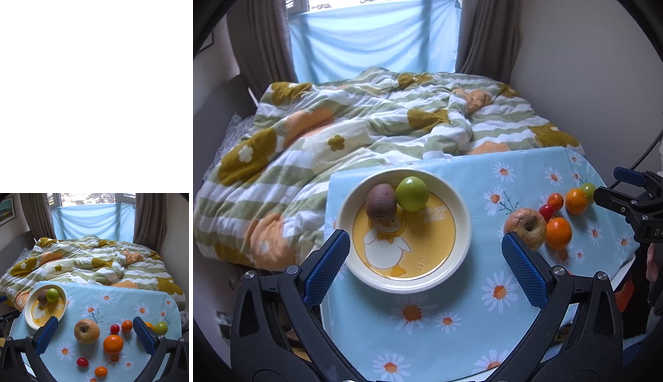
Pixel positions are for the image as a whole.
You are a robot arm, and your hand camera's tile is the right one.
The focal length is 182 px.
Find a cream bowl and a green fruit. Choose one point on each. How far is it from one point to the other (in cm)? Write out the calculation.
Cream bowl: at (464, 217), depth ≈ 26.1 cm
Green fruit: at (412, 194), depth ≈ 26.2 cm
Difference in the image plane ≈ 8.5 cm
Depth difference = 26.2 - 26.1 = 0.1 cm
Distance = √(difference in the image plane² + depth difference²) = √(8.5² + 0.1²) = 8.5 cm
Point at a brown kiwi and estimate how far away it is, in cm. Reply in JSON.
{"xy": [380, 200], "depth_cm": 26.0}
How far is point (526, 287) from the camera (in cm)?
7.0
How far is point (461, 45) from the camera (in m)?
1.08
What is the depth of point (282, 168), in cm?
50.6
